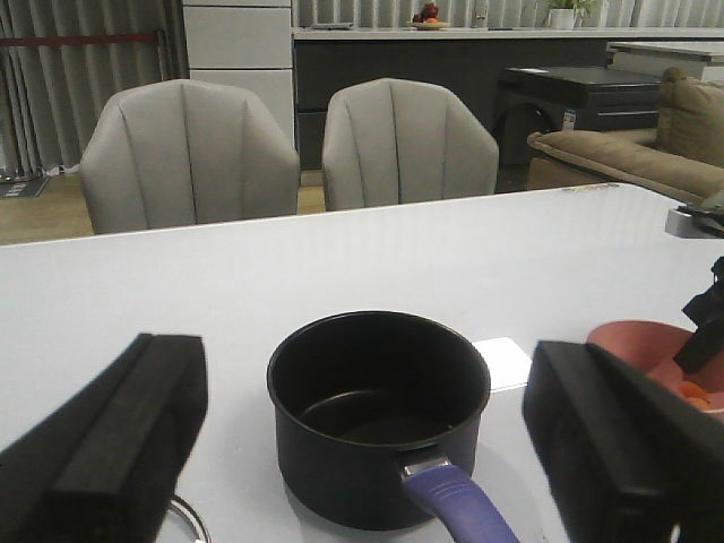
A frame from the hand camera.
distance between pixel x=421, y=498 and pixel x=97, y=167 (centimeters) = 109.7
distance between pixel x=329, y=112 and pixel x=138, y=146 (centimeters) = 45.9
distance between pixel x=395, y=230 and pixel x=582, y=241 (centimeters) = 29.6
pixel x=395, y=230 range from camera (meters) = 0.914
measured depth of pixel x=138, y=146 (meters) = 1.284
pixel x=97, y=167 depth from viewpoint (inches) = 46.8
